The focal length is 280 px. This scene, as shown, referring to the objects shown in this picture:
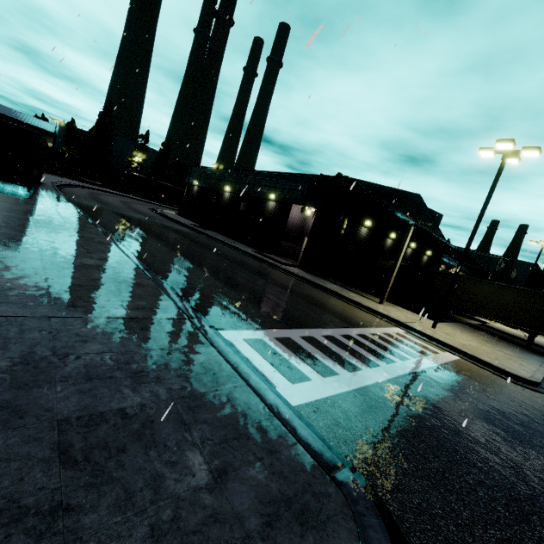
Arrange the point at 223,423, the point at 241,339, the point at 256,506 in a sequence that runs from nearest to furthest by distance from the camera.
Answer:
1. the point at 256,506
2. the point at 223,423
3. the point at 241,339

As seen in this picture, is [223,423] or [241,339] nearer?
[223,423]

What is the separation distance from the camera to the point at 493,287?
2021 cm

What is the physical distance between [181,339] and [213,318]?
2.25 meters

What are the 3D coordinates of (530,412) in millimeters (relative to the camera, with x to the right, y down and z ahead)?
(7579, 4126, 8093)

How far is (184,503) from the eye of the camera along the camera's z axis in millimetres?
2462

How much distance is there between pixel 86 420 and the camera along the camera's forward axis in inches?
117

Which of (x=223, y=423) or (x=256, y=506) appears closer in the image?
(x=256, y=506)

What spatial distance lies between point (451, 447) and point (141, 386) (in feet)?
18.2

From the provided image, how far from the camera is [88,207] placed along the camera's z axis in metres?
22.1

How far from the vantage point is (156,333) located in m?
5.25

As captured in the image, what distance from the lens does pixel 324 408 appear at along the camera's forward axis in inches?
199

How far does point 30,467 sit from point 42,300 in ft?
12.1

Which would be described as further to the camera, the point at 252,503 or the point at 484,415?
the point at 484,415

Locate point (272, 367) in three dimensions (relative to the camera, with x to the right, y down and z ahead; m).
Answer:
(0.01, 2.06, 5.91)

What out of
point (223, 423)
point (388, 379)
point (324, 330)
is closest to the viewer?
point (223, 423)

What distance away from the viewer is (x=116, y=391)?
3515 millimetres

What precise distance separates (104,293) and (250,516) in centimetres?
553

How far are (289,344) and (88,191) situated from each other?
136 feet

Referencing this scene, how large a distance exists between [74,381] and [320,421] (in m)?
3.69

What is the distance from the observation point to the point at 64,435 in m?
2.73

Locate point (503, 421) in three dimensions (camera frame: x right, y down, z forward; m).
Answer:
(5.79, 3.74, 6.92)

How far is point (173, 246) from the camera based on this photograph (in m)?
16.5
